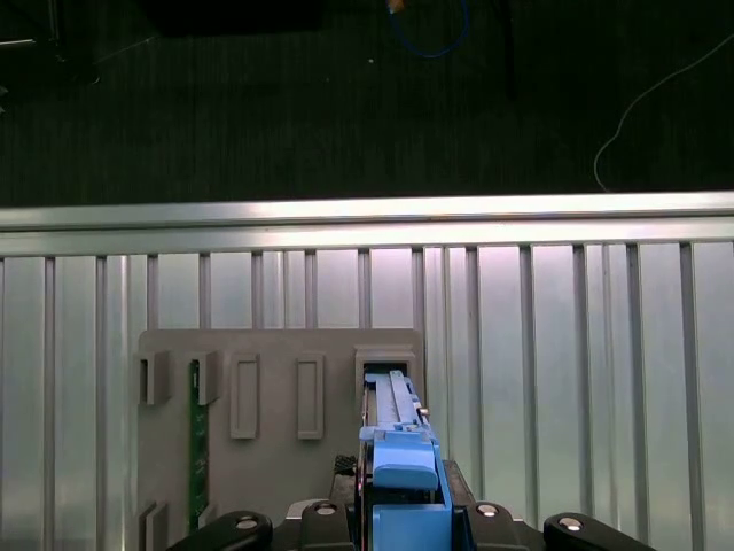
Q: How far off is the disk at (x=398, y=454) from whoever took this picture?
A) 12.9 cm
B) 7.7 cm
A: A
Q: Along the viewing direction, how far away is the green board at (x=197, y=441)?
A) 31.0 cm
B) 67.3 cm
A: A
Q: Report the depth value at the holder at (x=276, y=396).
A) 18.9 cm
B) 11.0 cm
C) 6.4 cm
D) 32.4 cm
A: D
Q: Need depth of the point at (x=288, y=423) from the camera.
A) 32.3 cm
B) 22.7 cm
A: A
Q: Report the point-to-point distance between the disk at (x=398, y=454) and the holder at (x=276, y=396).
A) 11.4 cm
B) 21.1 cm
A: B
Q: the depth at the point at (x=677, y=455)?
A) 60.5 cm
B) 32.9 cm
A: B
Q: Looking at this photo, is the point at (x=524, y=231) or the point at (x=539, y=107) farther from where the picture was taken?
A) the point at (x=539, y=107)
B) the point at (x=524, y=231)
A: A
